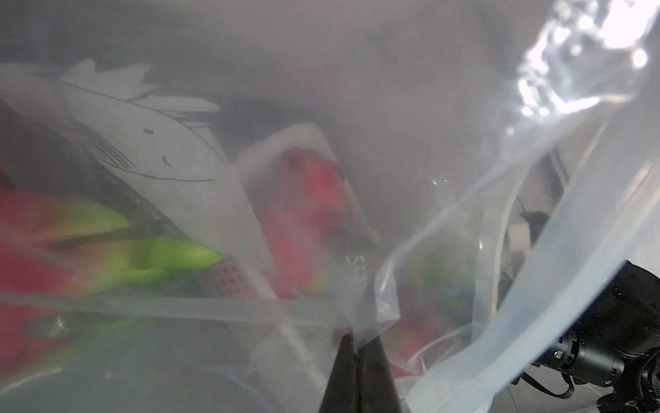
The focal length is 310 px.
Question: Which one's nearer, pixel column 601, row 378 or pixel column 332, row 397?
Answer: pixel column 332, row 397

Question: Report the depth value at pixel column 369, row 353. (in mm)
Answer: 84 mm

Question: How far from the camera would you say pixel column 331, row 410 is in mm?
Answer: 69 mm

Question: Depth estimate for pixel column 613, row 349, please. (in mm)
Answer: 270 mm

